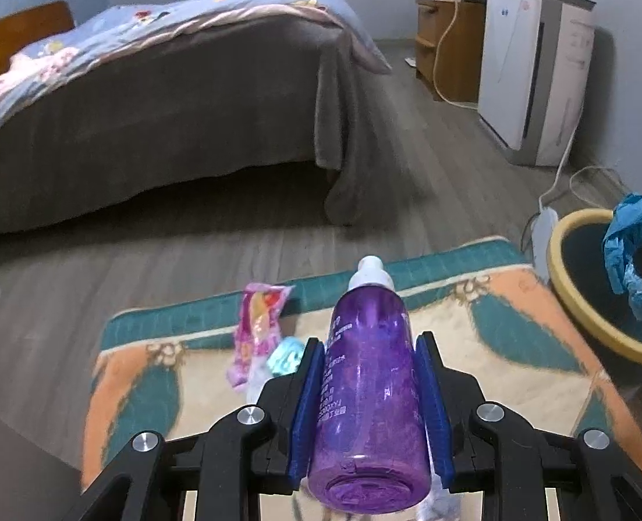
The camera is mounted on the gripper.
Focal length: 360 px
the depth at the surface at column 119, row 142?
77.3 cm
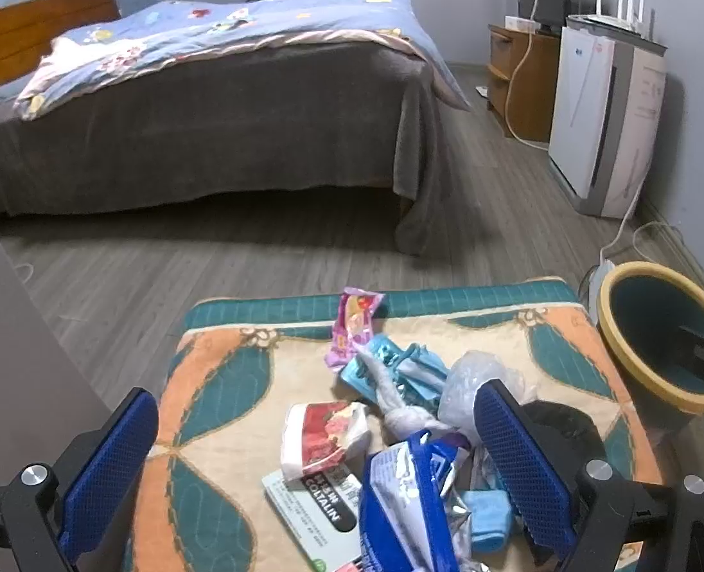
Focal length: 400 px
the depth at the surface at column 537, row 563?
24.0 cm
